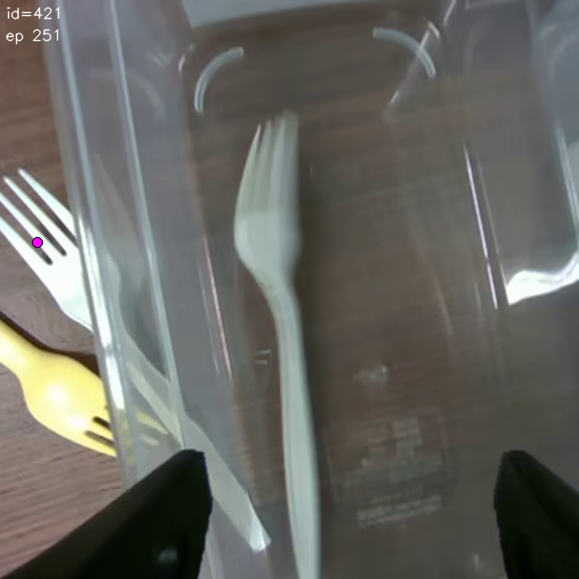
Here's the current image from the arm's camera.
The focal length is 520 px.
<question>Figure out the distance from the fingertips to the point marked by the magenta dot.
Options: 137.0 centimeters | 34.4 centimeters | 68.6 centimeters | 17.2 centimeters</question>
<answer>17.2 centimeters</answer>
